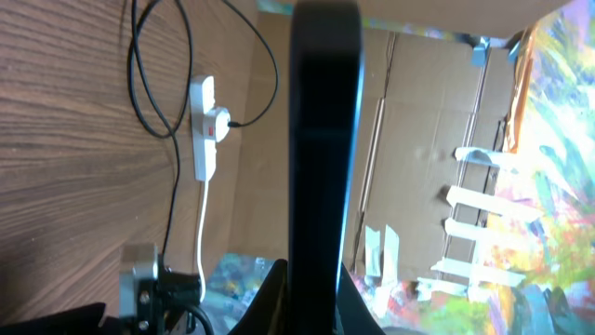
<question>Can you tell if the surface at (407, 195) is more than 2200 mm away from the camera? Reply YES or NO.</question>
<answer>NO</answer>
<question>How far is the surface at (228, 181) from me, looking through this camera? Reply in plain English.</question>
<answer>Somewhere near 893 mm.</answer>
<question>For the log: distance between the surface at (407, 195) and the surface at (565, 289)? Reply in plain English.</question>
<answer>Somewhere around 654 mm.</answer>
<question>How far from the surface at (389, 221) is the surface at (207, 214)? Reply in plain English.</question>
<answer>~609 mm</answer>
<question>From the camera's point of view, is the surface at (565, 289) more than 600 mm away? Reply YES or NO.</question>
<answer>YES</answer>
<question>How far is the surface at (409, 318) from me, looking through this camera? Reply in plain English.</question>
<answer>Depth: 1067 mm.</answer>
